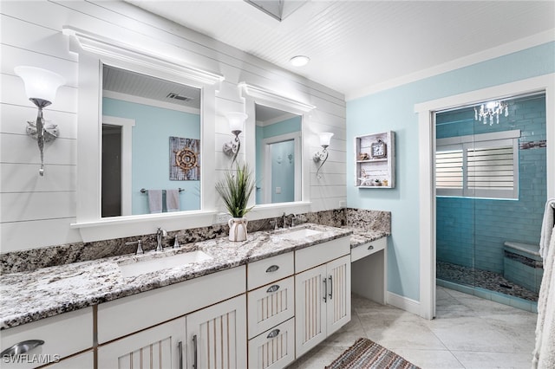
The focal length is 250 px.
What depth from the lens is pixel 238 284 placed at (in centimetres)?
147

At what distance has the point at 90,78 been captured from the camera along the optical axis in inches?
57.6

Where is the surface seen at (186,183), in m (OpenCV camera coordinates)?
(-0.67, -0.01, 1.87)

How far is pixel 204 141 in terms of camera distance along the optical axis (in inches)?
75.7

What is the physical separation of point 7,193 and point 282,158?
1916mm

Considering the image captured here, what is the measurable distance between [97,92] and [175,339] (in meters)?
1.44

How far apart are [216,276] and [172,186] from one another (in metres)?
0.79

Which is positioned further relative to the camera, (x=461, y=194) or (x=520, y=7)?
(x=461, y=194)

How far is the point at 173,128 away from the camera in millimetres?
1839

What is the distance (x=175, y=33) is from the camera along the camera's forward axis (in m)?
1.79

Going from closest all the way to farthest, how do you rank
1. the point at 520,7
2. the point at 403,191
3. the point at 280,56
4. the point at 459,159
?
the point at 520,7, the point at 280,56, the point at 403,191, the point at 459,159

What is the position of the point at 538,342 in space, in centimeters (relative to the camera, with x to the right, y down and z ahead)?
(124, 75, 120)

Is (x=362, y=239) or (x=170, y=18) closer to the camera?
(x=170, y=18)

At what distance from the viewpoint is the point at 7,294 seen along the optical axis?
0.99 m

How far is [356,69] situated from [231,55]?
4.12 feet

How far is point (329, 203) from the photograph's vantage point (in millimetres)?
2955

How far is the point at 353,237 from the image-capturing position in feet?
8.54

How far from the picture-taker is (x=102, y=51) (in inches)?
58.7

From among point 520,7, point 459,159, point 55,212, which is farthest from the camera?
point 459,159

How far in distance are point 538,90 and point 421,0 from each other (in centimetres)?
125

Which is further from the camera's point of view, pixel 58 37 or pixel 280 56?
pixel 280 56

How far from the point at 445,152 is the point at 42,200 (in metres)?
4.05

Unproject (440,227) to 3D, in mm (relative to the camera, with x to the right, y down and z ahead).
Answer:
(2260, 593, 3482)
